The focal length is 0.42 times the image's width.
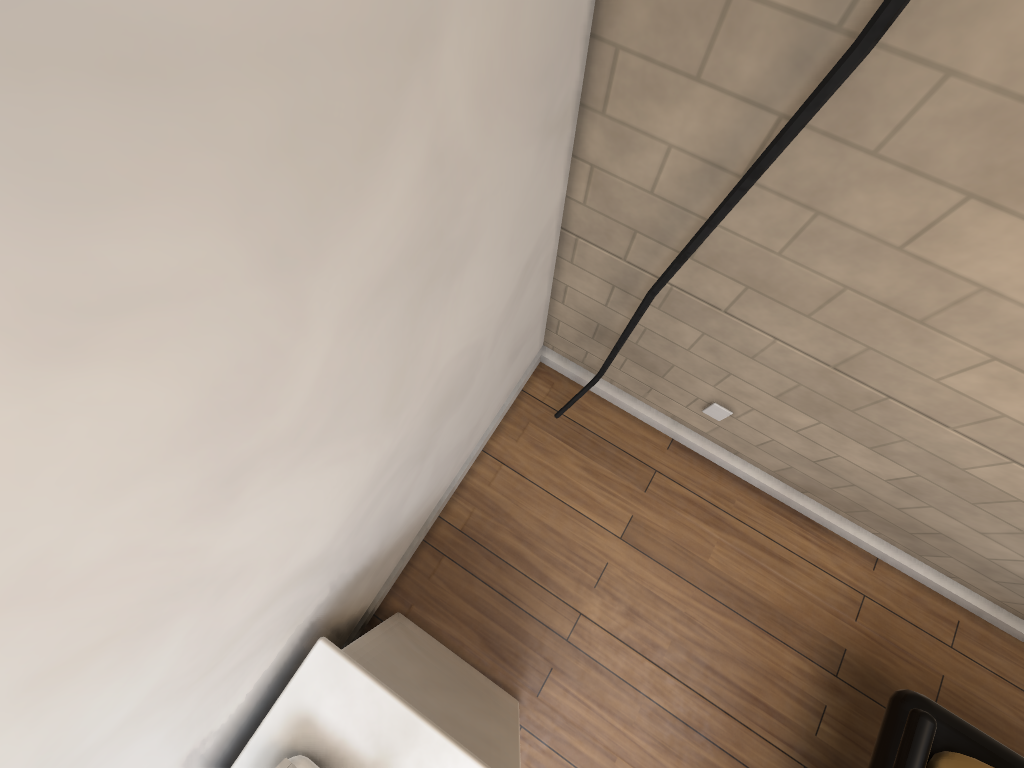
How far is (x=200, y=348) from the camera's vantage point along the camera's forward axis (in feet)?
1.451

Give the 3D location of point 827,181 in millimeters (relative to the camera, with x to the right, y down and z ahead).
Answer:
(582, -374, 823)

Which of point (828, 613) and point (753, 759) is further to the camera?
point (828, 613)

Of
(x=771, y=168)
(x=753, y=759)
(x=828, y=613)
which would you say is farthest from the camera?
(x=828, y=613)

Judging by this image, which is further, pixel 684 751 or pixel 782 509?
pixel 782 509

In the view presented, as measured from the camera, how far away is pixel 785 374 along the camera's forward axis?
1356 mm

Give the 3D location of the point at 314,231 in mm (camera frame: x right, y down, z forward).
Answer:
(-218, -169, 493)

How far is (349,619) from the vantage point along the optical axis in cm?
165.4

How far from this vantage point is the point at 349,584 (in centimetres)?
139.6

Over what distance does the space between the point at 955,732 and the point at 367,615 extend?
1.977 meters

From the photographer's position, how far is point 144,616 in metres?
0.587

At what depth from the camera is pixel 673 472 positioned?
2.101 metres

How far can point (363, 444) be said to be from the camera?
3.016 feet

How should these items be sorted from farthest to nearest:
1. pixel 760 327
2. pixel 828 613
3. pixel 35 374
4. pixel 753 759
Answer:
1. pixel 828 613
2. pixel 753 759
3. pixel 760 327
4. pixel 35 374

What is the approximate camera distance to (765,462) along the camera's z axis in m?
1.928

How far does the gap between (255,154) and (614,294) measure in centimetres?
126.1

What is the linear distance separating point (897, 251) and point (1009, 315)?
234 mm

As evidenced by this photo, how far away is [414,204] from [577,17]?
18.39 inches

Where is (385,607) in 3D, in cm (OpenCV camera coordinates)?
(-54.5, 96.4, 192.3)

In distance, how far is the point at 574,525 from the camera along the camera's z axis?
6.651 feet

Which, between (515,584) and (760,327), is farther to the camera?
(515,584)

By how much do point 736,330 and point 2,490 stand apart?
1.452m

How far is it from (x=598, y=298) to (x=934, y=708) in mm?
1629
